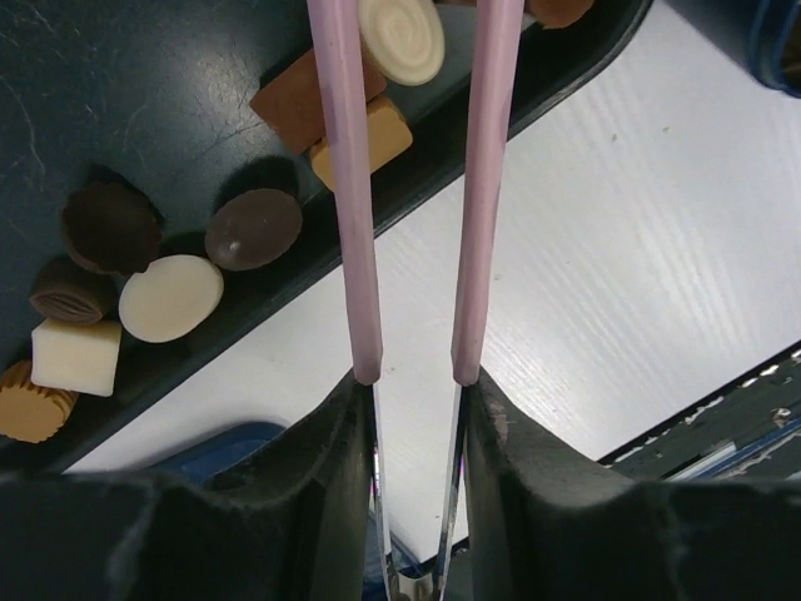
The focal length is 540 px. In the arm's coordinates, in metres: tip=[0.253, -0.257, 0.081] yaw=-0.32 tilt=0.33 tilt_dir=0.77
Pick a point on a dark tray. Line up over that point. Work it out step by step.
Dark tray: at (53, 94)
Going straight down, the gripper lands at: (388, 246)
Error right in the image ≈ -0.099 m
Error up in the image ≈ 0.062 m
Image right, in the arm's axes = (cos(yaw), sin(yaw)) = (cos(-0.32), sin(-0.32)) = (0.949, -0.315)
Image up, in the arm's axes = (-sin(yaw), cos(yaw)) = (0.315, 0.949)
Move = error right × image right + error up × image up = -0.099 × (0.949, -0.315) + 0.062 × (0.315, 0.949) = (-0.074, 0.090) m
Goal = tip + move = (0.253, -0.257) + (-0.074, 0.090) = (0.179, -0.167) m
Length of the move = √((-0.074)² + 0.090²) = 0.117 m
Lined up before moving (within 0.02 m)? 0.117 ≥ 0.02, so no
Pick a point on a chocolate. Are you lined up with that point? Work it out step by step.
Chocolate: at (255, 224)
Going straight down, the gripper lands at: (388, 246)
Error right in the image ≈ -0.044 m
Error up in the image ≈ 0.022 m
Image right, in the arm's axes = (cos(yaw), sin(yaw)) = (cos(-0.32), sin(-0.32)) = (0.949, -0.315)
Image up, in the arm's axes = (-sin(yaw), cos(yaw)) = (0.315, 0.949)
Move = error right × image right + error up × image up = -0.044 × (0.949, -0.315) + 0.022 × (0.315, 0.949) = (-0.035, 0.035) m
Goal = tip + move = (0.253, -0.257) + (-0.035, 0.035) = (0.218, -0.222) m
Length of the move = √((-0.035)² + 0.035²) = 0.049 m
Lined up (within 0.02 m)? 0.049 ≥ 0.02, so no
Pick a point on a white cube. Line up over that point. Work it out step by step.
White cube: at (75, 349)
Going straight down, the gripper lands at: (388, 246)
Error right in the image ≈ -0.115 m
Error up in the image ≈ -0.021 m
Image right, in the arm's axes = (cos(yaw), sin(yaw)) = (cos(-0.32), sin(-0.32)) = (0.949, -0.315)
Image up, in the arm's axes = (-sin(yaw), cos(yaw)) = (0.315, 0.949)
Move = error right × image right + error up × image up = -0.115 × (0.949, -0.315) + (-0.021) × (0.315, 0.949) = (-0.116, 0.016) m
Goal = tip + move = (0.253, -0.257) + (-0.116, 0.016) = (0.137, -0.241) m
Length of the move = √((-0.116)² + 0.016²) = 0.117 m
Lined up before moving (within 0.02 m)? 0.117 ≥ 0.02, so no
